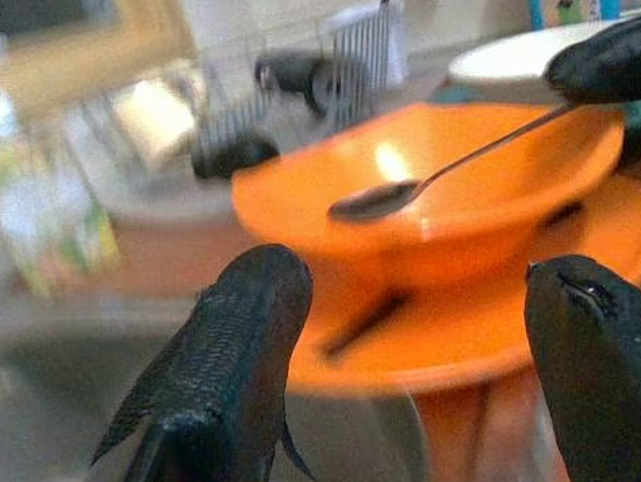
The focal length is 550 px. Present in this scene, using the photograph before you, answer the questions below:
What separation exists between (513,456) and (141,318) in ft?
0.827

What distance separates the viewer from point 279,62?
665 mm

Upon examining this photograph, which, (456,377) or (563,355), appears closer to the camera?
(563,355)

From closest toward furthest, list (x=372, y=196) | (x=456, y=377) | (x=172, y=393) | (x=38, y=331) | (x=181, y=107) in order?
(x=172, y=393)
(x=456, y=377)
(x=372, y=196)
(x=38, y=331)
(x=181, y=107)

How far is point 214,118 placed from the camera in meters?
0.581

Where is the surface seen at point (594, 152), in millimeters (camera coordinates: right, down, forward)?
(123, -40, 234)

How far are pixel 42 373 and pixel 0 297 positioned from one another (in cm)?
10.1

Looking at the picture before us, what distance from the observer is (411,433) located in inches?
8.49

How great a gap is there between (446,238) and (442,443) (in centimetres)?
7.5

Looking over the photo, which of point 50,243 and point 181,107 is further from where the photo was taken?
point 181,107

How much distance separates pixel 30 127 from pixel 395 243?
33.6 centimetres

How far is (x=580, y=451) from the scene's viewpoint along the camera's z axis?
0.077 m

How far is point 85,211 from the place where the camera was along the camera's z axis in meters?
0.445

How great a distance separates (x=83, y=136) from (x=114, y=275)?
0.741 feet

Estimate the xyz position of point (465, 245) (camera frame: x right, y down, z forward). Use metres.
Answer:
(0.059, 0.002, 0.216)

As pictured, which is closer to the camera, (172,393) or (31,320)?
(172,393)

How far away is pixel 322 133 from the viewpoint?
0.526 m

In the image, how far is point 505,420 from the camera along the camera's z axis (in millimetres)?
194

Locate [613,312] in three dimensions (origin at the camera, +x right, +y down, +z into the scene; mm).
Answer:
(41, 10, 73)

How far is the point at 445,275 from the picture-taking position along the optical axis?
0.799 ft

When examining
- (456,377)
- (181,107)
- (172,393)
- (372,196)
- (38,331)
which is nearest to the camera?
(172,393)

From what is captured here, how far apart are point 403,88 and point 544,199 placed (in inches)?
20.50

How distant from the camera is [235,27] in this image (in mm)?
859
